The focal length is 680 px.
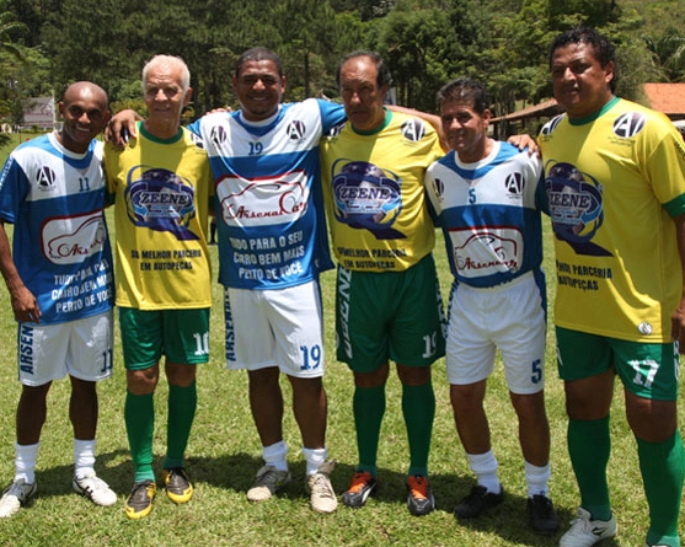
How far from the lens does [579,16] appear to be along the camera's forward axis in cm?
4279

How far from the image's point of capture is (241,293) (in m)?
3.97

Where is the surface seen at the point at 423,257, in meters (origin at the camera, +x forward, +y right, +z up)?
(3.86, 0.46, 0.09)

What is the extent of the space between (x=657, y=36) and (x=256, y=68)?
60444 millimetres

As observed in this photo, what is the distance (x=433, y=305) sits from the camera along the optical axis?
3.89 meters

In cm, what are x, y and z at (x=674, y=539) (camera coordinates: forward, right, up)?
(333, 160, -128)

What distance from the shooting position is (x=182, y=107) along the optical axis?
3862 millimetres

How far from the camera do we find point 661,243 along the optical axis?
3170 millimetres

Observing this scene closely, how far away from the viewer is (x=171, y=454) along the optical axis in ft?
13.9

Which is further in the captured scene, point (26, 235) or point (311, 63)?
point (311, 63)

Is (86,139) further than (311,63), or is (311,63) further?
(311,63)

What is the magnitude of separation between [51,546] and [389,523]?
1.80 meters

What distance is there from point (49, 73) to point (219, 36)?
24024 mm

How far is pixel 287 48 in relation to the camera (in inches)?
2119

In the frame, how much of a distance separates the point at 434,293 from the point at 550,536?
1.44 metres

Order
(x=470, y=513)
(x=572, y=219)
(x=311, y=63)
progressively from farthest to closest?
1. (x=311, y=63)
2. (x=470, y=513)
3. (x=572, y=219)

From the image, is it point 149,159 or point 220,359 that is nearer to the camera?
point 149,159

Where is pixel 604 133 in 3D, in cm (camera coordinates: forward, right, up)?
(317, 121, 65)

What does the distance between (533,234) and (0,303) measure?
789cm

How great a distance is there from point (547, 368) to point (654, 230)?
3.57m

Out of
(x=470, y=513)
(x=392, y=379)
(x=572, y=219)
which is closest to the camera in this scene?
(x=572, y=219)

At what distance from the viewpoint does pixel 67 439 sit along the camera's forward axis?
4.97 meters

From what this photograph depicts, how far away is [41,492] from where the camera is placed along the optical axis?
4160mm
